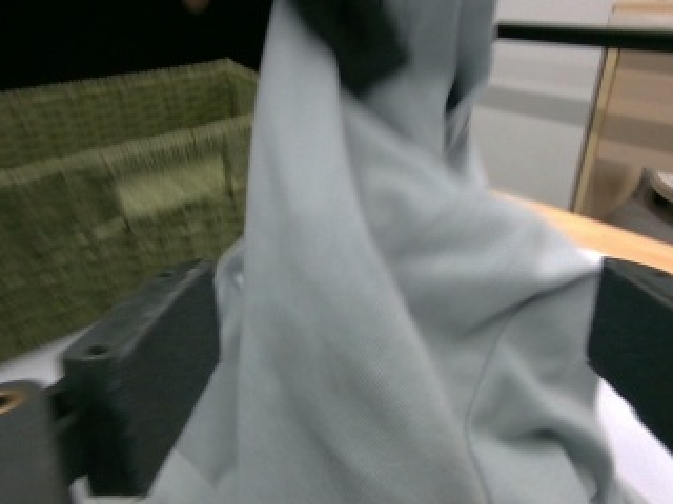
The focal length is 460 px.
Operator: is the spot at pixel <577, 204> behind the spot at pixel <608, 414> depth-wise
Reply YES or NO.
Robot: YES.
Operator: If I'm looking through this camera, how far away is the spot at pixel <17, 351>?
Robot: That's 0.316 meters.
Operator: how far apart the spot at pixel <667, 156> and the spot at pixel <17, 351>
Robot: About 1.424 meters.
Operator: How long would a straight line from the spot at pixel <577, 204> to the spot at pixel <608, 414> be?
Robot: They're about 1.302 meters apart.
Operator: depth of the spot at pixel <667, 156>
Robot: Close to 1.163 meters.
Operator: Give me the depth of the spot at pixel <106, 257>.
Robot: 0.327 meters or so.
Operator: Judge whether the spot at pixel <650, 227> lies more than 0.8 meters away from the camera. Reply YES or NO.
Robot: YES.
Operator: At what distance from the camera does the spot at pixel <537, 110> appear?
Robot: 1.320 meters, roughly.
